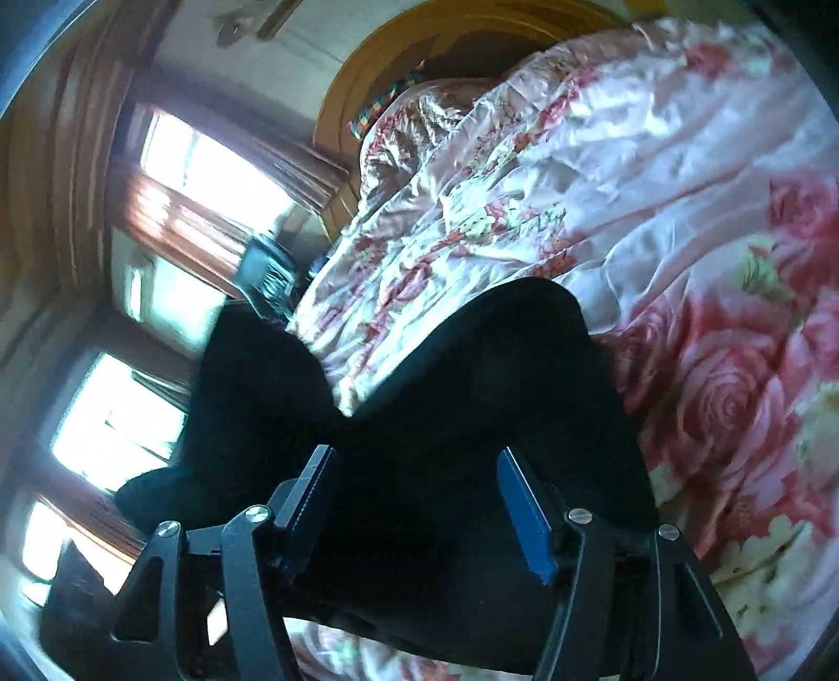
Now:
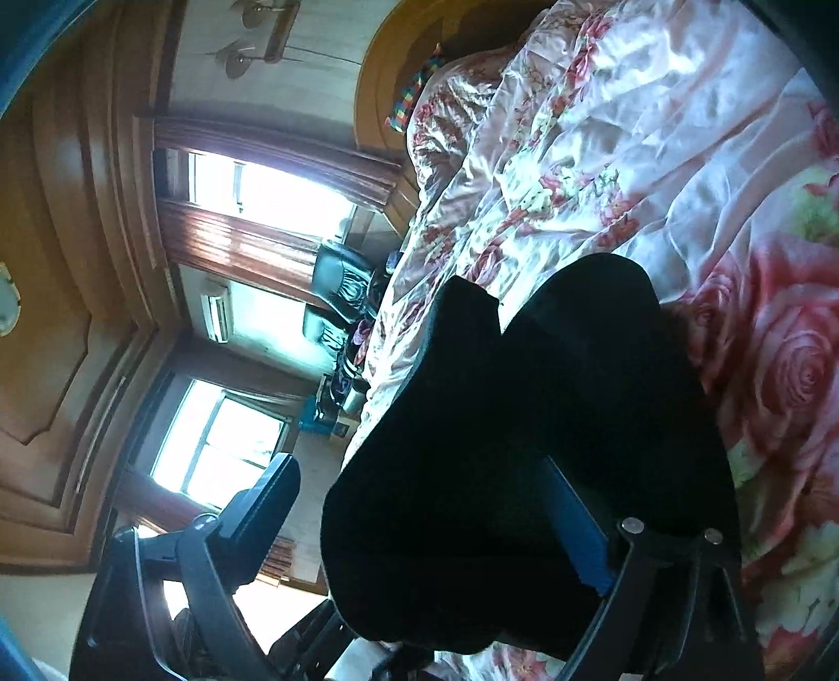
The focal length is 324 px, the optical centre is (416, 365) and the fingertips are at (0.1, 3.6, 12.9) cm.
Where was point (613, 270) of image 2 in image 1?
[546, 295]
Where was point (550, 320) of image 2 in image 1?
[475, 333]
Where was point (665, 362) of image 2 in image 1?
[594, 384]
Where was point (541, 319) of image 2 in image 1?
[466, 331]
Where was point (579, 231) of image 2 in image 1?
[513, 260]
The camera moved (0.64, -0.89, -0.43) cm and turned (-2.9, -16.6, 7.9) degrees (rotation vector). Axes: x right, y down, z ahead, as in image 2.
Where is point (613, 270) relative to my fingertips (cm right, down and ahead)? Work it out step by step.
In image 1: (546, 295)
Lens distortion: too large to triangulate
Estimated depth: about 13.3 cm
Right of the camera: about 9.7 cm
Down from the camera: about -4.7 cm
From the fingertips = (right, down, depth) - fingertips = (9.7, -4.7, 13.3) - (0.1, 3.6, 12.9) = (9.6, -8.3, 0.4) cm
Would the fingertips close on that exact spot? no
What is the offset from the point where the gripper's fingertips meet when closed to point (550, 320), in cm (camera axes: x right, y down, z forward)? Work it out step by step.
In image 1: (475, 333)
Lens distortion: too large to triangulate
Estimated depth: about 14.7 cm
Right of the camera: about 6.5 cm
Down from the camera: about -2.2 cm
From the fingertips = (right, down, depth) - fingertips = (6.5, -2.2, 14.7) - (0.1, 3.6, 12.9) = (6.4, -5.8, 1.8) cm
Would the fingertips close on that exact spot? no
